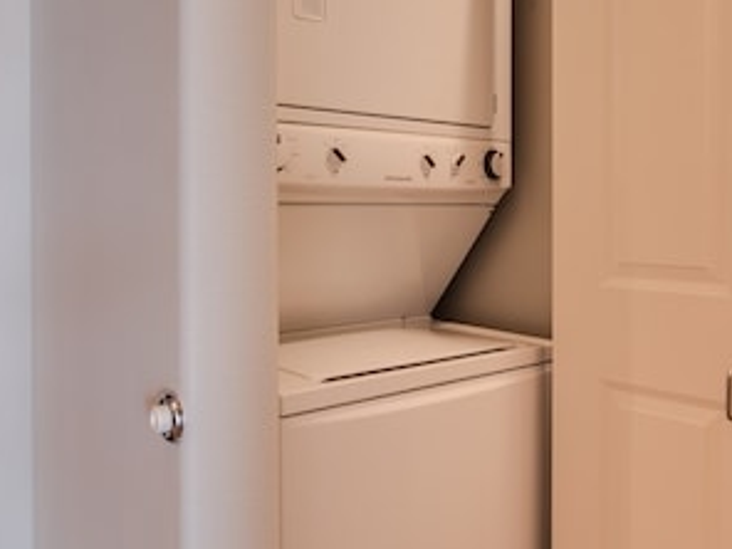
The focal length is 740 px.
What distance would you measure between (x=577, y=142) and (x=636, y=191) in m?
0.17

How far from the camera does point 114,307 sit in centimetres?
119

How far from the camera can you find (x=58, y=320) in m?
1.44

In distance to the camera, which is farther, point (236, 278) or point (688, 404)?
point (688, 404)

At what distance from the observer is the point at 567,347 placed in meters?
1.55

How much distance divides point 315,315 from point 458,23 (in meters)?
0.75

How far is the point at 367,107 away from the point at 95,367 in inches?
28.2

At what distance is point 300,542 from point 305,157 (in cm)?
69

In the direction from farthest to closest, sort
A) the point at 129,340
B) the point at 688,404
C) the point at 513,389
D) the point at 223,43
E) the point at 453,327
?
the point at 453,327 → the point at 513,389 → the point at 688,404 → the point at 129,340 → the point at 223,43

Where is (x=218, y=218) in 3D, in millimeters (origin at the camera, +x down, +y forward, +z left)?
(-73, 954, 183)

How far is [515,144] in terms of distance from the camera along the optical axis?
6.06 ft

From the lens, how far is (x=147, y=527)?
3.60 ft

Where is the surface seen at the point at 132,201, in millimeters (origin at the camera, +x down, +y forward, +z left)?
(-108, 1094, 333)

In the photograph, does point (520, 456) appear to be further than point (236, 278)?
Yes

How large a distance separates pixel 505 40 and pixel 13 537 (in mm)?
1510

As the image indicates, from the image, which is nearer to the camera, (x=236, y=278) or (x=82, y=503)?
(x=236, y=278)

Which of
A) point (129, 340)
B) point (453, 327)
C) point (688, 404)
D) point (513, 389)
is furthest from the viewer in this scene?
point (453, 327)

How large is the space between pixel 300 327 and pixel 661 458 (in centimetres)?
82

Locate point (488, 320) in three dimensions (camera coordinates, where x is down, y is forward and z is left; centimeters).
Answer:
(11, 193, -32)

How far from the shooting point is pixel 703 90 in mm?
1283

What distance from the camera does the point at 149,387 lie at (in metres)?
1.08

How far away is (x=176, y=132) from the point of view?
946mm

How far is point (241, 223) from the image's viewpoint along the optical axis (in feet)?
3.17
